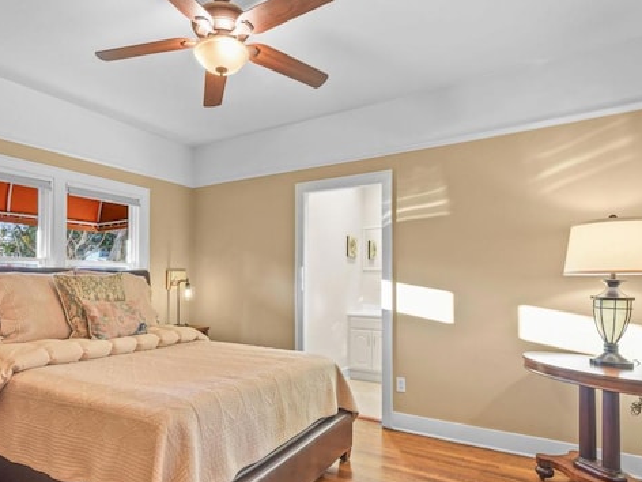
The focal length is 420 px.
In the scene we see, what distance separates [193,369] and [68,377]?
0.61 metres

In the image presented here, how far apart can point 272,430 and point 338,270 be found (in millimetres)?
3287

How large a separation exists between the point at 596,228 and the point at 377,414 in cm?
238

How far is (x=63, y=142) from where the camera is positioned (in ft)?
11.3

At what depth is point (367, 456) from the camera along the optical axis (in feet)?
9.65

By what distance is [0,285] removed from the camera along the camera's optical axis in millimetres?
2494

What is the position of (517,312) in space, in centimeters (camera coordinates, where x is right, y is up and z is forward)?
(139, -52, 318)

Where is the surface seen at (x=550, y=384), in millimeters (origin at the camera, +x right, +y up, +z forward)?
(1546, -986, 3047)

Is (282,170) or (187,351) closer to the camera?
(187,351)

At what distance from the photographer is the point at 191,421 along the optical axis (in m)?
1.56

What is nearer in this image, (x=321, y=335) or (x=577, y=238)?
(x=577, y=238)

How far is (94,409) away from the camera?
1.64 m

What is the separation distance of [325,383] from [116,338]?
4.65 feet

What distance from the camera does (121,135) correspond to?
3.99 meters

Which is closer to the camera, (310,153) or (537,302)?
(537,302)

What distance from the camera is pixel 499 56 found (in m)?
3.08

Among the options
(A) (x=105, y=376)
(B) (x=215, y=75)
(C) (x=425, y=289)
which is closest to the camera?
(A) (x=105, y=376)

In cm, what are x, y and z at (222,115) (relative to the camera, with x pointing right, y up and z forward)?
(-93, 116, 391)

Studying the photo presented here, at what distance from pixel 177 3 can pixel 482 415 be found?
325 centimetres

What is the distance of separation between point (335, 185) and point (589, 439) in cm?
258

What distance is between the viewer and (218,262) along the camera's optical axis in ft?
15.1

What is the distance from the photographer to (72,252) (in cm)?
360

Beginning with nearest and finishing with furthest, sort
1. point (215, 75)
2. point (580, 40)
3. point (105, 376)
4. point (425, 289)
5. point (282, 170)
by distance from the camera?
point (105, 376)
point (215, 75)
point (580, 40)
point (425, 289)
point (282, 170)
